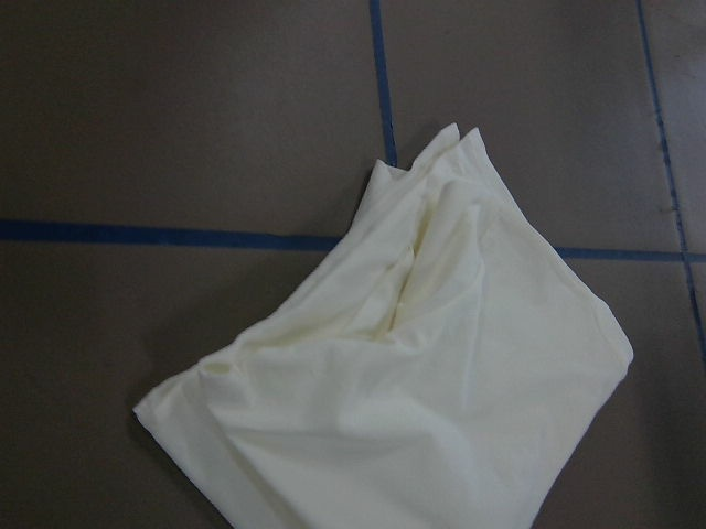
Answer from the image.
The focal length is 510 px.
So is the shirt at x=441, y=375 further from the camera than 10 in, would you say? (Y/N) Y
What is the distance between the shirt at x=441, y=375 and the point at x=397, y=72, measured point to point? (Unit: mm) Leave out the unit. 237
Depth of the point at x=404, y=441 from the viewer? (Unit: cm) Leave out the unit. 32.6
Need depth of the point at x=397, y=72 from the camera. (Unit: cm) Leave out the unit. 40.7
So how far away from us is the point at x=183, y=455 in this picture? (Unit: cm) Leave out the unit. 27.2
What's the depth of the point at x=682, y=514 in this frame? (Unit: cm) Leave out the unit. 48.8
